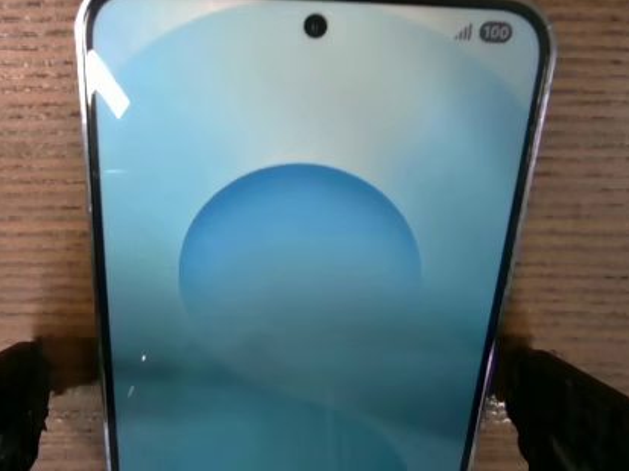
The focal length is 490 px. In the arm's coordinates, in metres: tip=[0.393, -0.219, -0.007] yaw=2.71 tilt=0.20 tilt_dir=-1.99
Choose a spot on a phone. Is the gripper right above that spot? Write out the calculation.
Phone: pixel (292, 433)
Spot straight below the gripper: (281, 373)
Error right in the picture ≈ 0.002 m
Error up in the picture ≈ -0.009 m
Picture right, in the arm's axes = (cos(yaw), sin(yaw)) = (cos(2.71), sin(2.71)) = (-0.908, 0.418)
Picture up, in the arm's axes = (-sin(yaw), cos(yaw)) = (-0.418, -0.908)
Move = error right × picture right + error up × picture up = 0.002 × (-0.908, 0.418) + (-0.009) × (-0.418, -0.908) = (0.002, 0.009) m
Target = tip + move = (0.393, -0.219) + (0.002, 0.009) = (0.395, -0.210) m
Distance to move = √(0.002² + 0.009²) = 0.009 m
Lined up (within 0.02 m)? 0.009 < 0.02, so yes
